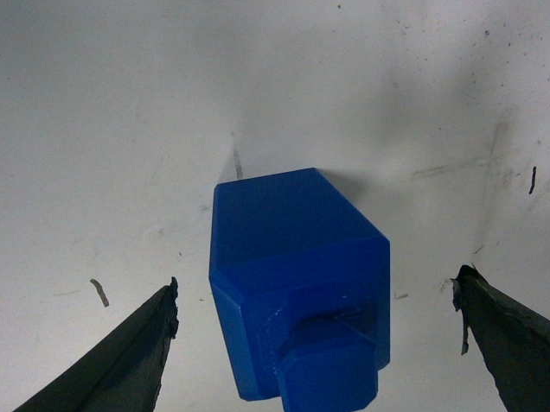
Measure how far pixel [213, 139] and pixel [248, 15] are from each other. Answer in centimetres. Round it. 5 cm
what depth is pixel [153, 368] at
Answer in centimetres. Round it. Roughly 8 cm.
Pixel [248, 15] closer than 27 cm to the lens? Yes.
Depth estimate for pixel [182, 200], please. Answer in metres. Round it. Maybe 0.15 m.
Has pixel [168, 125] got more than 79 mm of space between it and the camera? Yes.
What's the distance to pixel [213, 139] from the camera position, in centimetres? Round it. 14 cm or so.
